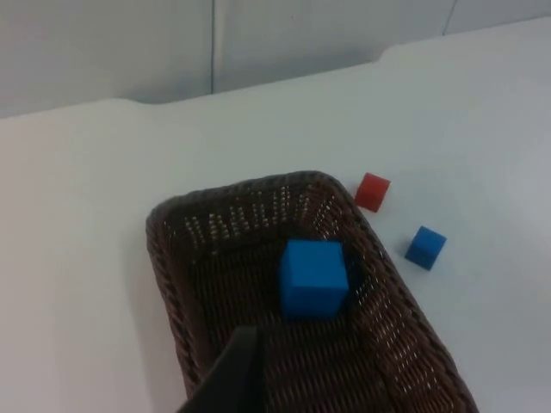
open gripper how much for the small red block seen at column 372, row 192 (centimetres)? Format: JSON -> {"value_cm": 3.0}
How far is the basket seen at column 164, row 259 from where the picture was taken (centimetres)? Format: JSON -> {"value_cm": 44.2}
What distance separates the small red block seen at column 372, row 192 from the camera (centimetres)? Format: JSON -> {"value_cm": 57.6}
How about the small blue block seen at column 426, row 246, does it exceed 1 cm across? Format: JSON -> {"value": true}
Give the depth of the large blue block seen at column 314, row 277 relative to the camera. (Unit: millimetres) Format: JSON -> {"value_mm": 444}
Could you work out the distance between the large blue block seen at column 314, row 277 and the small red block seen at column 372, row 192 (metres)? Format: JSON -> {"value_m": 0.170}
